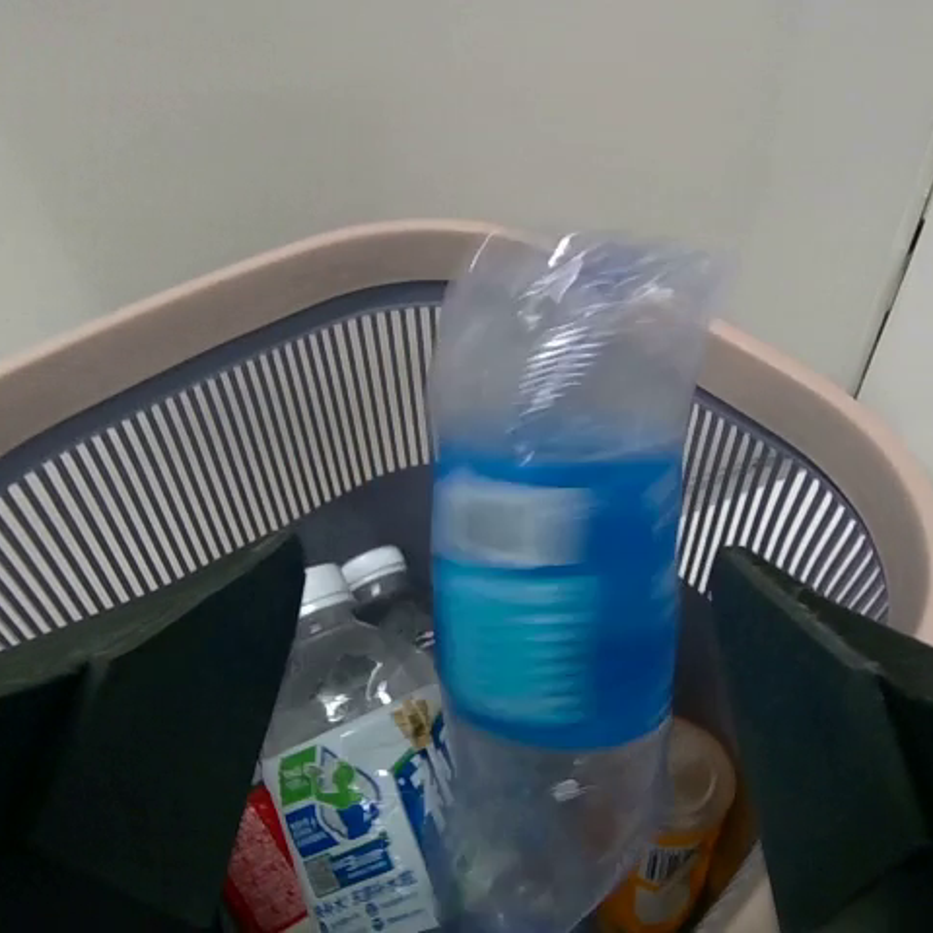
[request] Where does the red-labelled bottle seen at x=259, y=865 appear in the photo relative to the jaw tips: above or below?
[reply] Below
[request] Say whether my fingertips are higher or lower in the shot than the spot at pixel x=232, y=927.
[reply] Higher
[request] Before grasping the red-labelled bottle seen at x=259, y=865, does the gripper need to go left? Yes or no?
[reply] Yes
